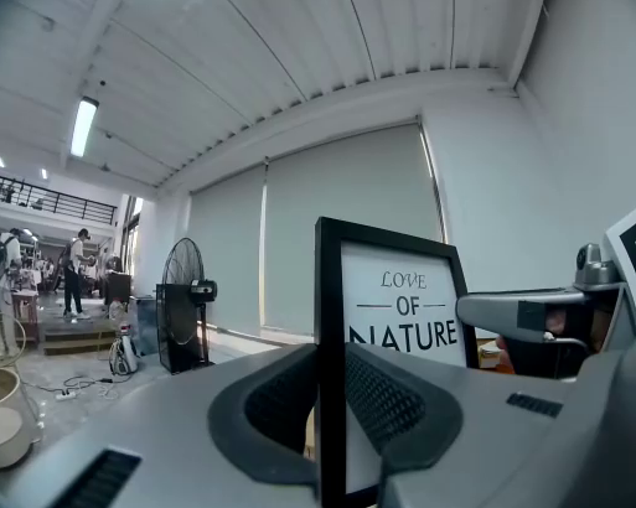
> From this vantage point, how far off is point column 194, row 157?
2934 millimeters from the camera.
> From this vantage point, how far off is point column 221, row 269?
2778 millimeters from the camera.
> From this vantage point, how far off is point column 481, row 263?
1213 millimeters from the camera.
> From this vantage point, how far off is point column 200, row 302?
1483 millimeters from the camera.
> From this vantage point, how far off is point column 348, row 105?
1808 millimeters from the camera.
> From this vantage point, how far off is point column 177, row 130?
2205 millimeters from the camera.
